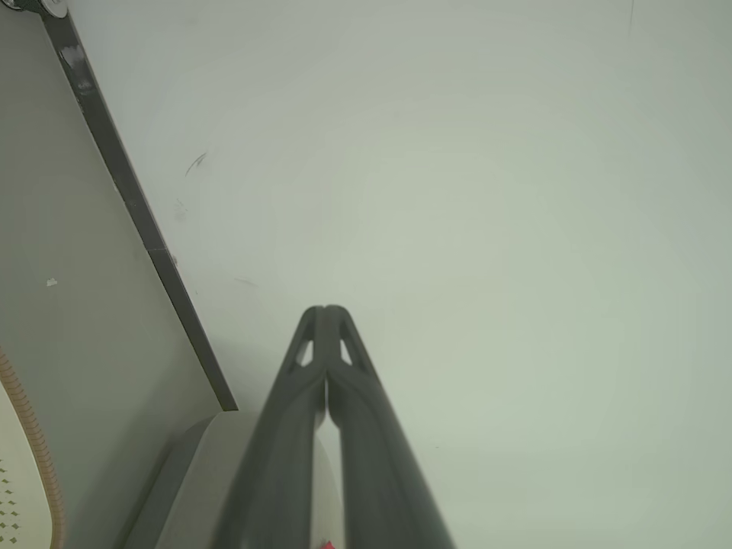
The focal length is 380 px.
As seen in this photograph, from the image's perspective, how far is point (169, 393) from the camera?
2.523 ft

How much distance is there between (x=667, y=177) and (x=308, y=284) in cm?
66.0

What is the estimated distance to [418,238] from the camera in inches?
28.15

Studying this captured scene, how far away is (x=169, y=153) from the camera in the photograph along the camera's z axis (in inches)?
24.64

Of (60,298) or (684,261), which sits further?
(684,261)

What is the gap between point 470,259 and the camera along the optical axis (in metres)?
0.738

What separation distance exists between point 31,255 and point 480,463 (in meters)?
1.161

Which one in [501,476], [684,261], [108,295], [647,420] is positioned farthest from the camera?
[501,476]

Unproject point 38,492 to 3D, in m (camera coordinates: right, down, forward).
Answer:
(-0.320, 0.215, 0.327)

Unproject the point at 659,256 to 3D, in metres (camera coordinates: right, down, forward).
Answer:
(0.542, -0.033, 0.722)

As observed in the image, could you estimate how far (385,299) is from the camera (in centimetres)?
79.6

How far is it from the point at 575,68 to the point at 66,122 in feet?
2.592

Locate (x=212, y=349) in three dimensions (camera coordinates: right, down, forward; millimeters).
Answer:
(-379, 186, 895)

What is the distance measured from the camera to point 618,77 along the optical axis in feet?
1.823

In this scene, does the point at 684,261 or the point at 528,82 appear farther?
the point at 684,261

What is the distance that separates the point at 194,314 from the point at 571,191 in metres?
0.798

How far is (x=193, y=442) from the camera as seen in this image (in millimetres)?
696

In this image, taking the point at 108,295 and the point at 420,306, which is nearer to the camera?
the point at 108,295

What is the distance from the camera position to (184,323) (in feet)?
2.769

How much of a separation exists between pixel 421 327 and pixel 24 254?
71.2 centimetres

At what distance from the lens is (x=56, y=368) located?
1.633ft

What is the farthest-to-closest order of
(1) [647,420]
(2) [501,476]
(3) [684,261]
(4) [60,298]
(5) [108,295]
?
(2) [501,476]
(1) [647,420]
(3) [684,261]
(5) [108,295]
(4) [60,298]

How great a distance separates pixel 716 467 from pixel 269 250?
1.335m
